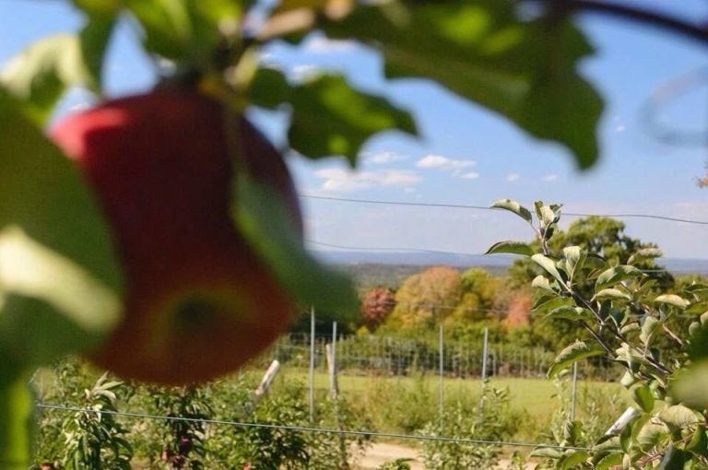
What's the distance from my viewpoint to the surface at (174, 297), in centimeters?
39.0 cm
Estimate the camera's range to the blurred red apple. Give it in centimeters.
38.9 cm
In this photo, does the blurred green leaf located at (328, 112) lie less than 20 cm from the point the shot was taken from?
no
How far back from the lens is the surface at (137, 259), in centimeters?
38.9 cm
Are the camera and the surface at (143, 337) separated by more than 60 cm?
no
